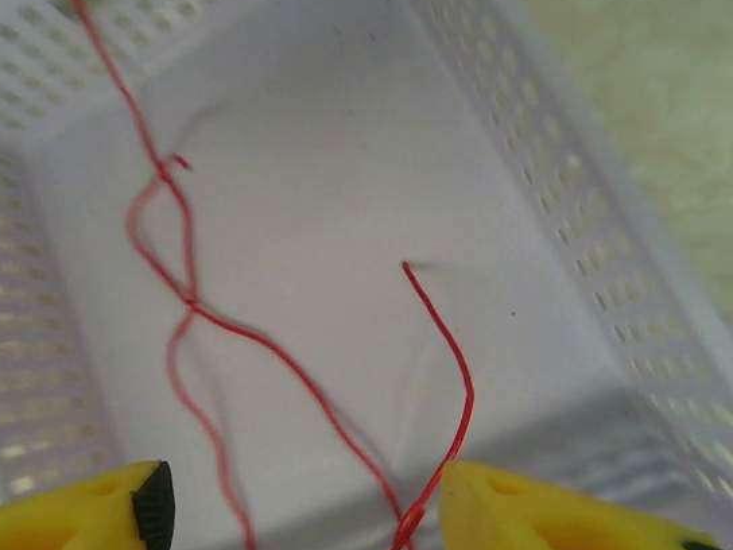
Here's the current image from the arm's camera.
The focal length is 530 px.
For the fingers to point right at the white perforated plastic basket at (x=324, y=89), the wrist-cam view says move up.
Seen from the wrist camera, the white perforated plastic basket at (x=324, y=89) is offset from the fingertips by 0.5 in right.
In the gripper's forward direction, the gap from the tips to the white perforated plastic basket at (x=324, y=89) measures 8.7 in.
